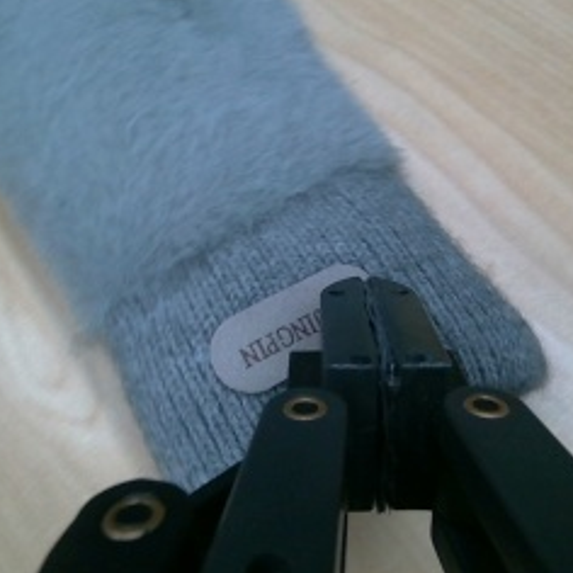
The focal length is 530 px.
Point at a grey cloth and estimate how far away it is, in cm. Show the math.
Location: (185, 156)
Edge pixels: (65, 285), (361, 109)
Size in pixels = √((361 − 65)² + (285 − 109)²) = 344 px
Physical size ≈ 10.0 cm
Distance from the camera = focal length × physical size ÷ size in pixels = 530 × 10.0 ÷ 344 = 15.4 cm
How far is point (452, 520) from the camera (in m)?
0.069
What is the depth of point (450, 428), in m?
0.067
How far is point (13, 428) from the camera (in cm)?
13.2
